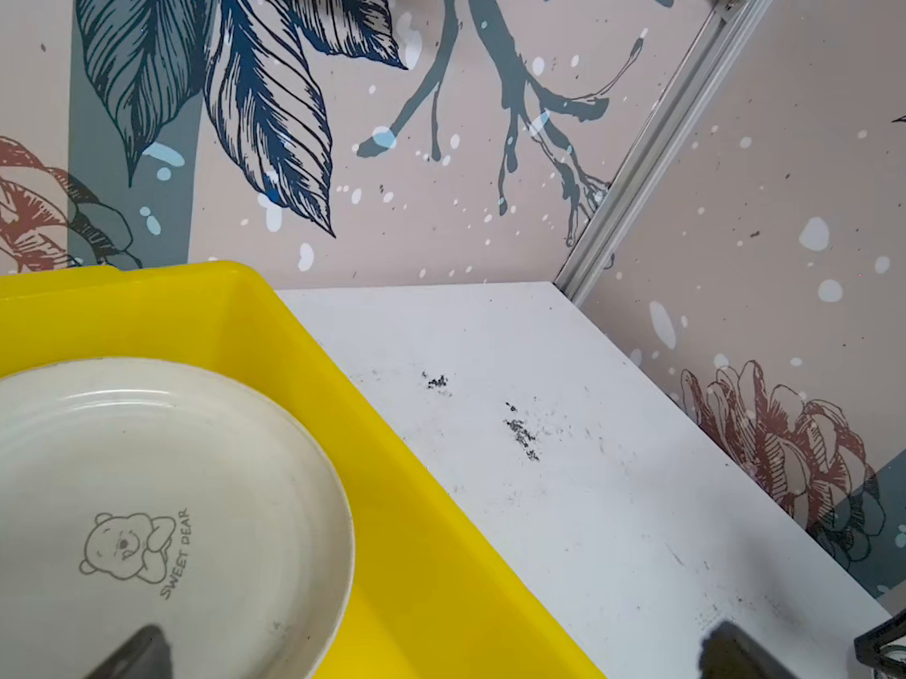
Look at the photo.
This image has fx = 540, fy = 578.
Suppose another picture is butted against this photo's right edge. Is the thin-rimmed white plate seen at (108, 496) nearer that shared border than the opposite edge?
no
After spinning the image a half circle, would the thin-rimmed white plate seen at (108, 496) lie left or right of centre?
right
